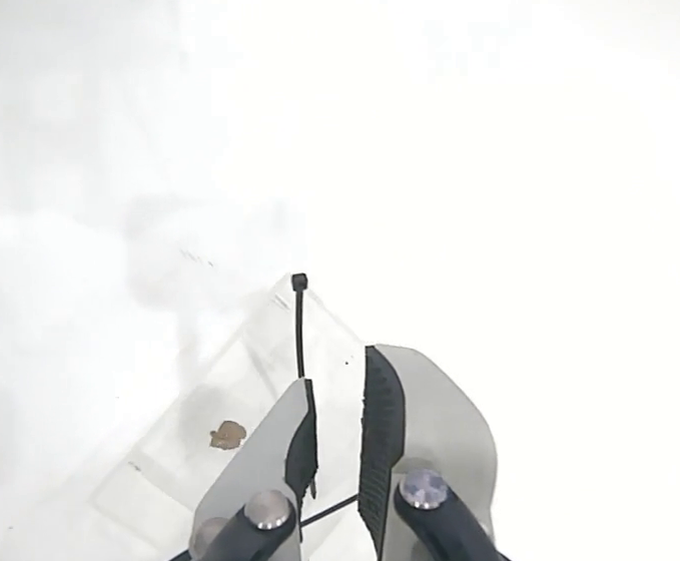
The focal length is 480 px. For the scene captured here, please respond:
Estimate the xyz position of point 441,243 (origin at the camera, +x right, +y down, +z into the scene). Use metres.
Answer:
(0.044, -0.015, 0.218)

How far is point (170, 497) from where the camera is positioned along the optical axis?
184 millimetres

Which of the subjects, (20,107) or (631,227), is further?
(631,227)

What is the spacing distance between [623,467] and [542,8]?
0.230 metres

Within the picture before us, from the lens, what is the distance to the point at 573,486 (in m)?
0.233

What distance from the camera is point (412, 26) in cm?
21.6

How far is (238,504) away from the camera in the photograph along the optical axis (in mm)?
83

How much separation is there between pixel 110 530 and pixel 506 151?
8.97 inches

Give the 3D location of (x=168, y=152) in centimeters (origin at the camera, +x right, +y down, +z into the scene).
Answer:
(-6.4, -4.6, 18.9)

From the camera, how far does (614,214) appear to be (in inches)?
9.56

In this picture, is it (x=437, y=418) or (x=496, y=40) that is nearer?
(x=437, y=418)

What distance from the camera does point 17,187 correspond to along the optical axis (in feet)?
0.577

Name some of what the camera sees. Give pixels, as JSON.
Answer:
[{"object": "clear plastic sheet", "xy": [181, 450]}, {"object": "zip tie", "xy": [300, 329]}]

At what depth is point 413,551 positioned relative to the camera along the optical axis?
7.6 cm

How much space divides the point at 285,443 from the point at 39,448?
0.127 meters

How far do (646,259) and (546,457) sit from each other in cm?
11.5

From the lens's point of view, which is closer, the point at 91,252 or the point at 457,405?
the point at 457,405

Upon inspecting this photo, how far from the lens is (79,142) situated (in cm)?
18.2
